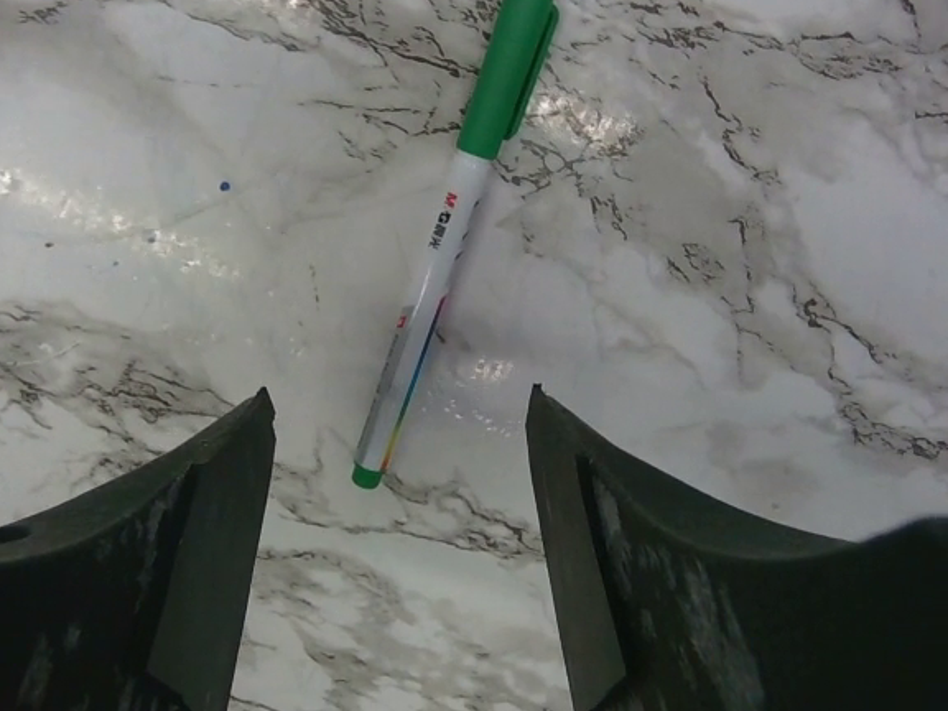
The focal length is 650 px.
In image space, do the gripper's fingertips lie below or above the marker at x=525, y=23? below
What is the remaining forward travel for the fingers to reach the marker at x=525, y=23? 70 millimetres
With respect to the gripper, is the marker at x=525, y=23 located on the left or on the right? right
